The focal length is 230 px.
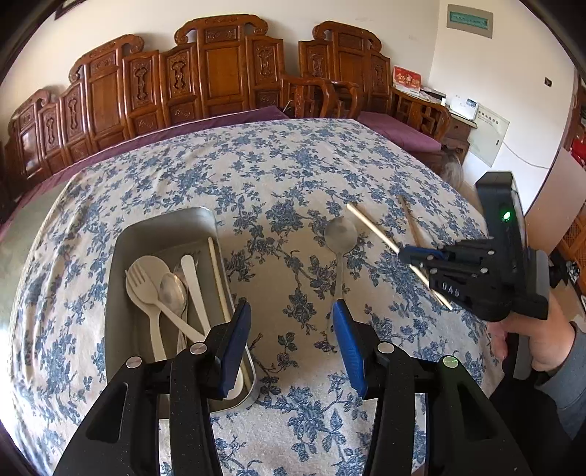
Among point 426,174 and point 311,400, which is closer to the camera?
point 311,400

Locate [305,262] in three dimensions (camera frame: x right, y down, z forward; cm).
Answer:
(1.5, 1.6, 26.1)

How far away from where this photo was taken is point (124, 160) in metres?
0.447

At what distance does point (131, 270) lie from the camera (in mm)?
200

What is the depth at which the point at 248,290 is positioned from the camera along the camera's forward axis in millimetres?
232

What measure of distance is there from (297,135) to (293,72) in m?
0.920

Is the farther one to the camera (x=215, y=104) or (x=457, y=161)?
(x=457, y=161)

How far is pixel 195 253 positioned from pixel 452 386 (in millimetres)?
269

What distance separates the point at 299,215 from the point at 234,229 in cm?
9.2

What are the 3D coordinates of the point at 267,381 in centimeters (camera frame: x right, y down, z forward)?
(-2.2, 11.5, 17.1)

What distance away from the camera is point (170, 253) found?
25.3cm

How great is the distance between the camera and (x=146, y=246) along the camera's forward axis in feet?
0.770

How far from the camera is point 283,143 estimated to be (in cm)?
49.0

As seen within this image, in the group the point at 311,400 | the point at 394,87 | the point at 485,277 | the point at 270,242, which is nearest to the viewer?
the point at 485,277

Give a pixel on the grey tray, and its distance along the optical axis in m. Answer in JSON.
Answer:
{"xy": [164, 219], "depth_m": 0.231}

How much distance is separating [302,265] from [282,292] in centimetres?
4.2

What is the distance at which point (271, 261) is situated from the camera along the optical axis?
10.20 inches

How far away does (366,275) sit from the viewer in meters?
0.252

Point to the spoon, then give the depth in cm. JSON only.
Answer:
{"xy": [340, 234], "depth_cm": 29.0}
